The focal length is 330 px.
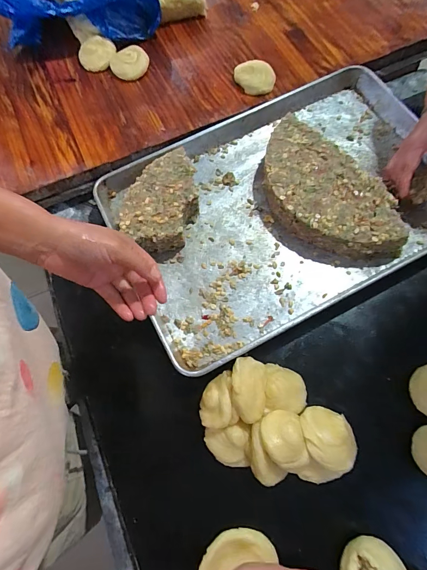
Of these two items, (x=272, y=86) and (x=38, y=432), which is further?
(x=272, y=86)

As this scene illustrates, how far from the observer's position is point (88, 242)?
0.335 m

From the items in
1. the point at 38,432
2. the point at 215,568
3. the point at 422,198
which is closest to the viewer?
the point at 38,432

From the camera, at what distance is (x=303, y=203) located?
1.829 feet

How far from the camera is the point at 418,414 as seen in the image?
0.491m

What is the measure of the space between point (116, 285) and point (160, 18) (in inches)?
26.35

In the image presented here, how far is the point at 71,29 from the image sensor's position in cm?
72.5

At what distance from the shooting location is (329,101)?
0.703m

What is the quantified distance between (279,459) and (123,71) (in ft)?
2.579

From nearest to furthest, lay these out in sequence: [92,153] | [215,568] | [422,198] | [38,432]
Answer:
1. [38,432]
2. [215,568]
3. [422,198]
4. [92,153]

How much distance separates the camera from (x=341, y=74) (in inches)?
26.88

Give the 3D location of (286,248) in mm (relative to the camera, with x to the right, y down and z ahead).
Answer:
(131, -66, 594)

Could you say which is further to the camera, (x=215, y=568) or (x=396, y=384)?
(x=396, y=384)

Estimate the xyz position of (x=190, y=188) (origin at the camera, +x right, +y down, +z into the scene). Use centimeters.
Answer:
(-4.0, -16.9, 57.6)

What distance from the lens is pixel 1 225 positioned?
0.319 m

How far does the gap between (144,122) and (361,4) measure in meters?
0.603

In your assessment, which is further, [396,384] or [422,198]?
[422,198]

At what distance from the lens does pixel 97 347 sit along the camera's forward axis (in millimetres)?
547

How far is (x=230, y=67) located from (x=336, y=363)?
24.89 inches

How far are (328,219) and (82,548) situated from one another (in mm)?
879

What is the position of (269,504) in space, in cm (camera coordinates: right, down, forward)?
(8.2, 31.9, 47.7)

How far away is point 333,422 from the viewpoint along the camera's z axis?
0.457 meters

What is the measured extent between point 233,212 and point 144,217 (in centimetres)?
17.3
